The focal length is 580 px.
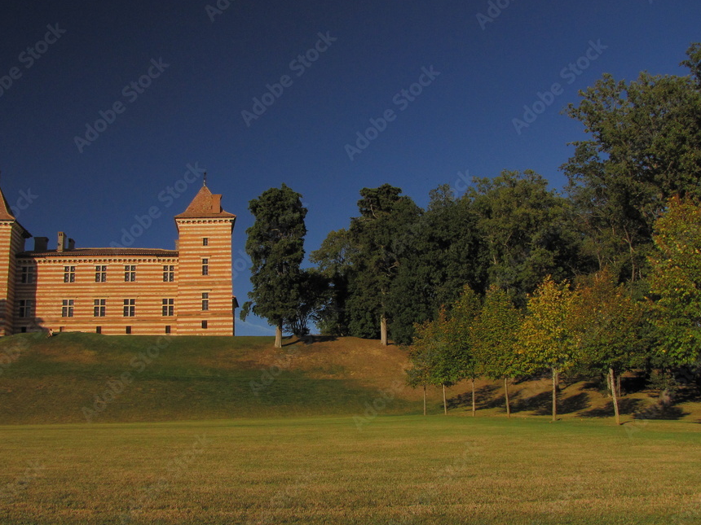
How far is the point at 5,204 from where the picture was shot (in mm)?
75567

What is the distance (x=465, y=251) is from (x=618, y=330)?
31.9m

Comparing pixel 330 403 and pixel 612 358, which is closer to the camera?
pixel 612 358

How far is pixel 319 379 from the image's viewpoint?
2330 inches

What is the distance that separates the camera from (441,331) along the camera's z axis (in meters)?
45.2

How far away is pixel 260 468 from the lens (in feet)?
48.8

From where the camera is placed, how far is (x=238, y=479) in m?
13.1

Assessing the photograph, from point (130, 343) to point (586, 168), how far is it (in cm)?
5142

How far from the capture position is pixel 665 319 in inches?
1131

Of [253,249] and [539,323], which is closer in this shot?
[539,323]

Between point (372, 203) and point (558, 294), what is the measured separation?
41.4 meters

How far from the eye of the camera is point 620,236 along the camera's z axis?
182ft

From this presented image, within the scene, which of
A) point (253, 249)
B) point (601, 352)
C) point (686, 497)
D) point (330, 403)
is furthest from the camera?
point (253, 249)

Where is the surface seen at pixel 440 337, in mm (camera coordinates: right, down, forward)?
(6955, 5814, 45037)

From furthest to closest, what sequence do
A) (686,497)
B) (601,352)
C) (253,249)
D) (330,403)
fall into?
1. (253,249)
2. (330,403)
3. (601,352)
4. (686,497)

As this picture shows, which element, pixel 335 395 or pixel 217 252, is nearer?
pixel 335 395

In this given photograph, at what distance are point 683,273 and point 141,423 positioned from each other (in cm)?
3394

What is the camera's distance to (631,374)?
5294cm

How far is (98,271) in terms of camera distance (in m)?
77.0

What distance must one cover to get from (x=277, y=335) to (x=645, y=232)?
130 ft

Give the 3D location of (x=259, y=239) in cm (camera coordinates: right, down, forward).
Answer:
(-1047, -261, 6671)

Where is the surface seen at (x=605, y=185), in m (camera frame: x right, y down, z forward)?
(23.57, -7.07, 54.64)

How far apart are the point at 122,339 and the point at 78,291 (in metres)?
14.3
